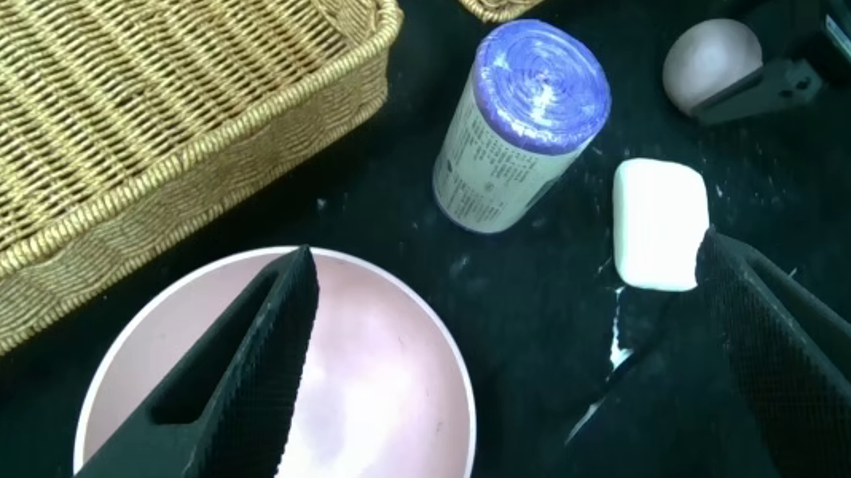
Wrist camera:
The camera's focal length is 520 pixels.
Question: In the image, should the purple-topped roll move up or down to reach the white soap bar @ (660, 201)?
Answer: down

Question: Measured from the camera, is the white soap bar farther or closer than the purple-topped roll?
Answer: farther

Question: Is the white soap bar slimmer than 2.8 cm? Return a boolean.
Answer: false

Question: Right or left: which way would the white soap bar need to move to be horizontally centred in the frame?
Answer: left

